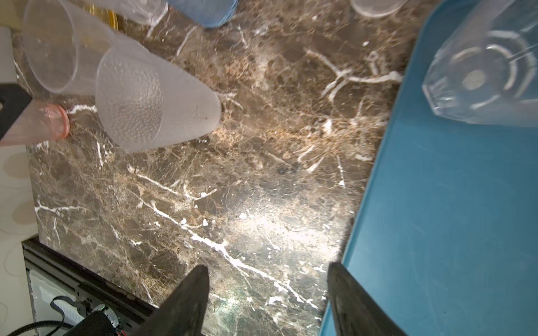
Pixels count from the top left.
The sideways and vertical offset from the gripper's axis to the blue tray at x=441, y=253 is 0.165 m right and 0.061 m down.
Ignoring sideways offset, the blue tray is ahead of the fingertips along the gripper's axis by 0.065 m.
